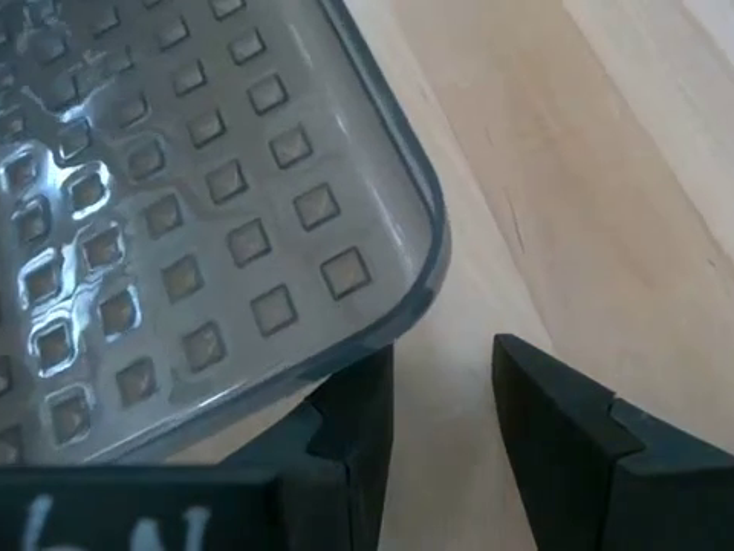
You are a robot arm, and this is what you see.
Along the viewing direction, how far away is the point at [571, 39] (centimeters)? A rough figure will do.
14
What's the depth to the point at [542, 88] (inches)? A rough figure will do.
5
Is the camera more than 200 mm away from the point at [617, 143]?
No
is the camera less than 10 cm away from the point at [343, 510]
Yes
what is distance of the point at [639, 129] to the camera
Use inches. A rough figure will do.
5
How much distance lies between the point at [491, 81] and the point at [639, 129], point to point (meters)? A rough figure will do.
0.04
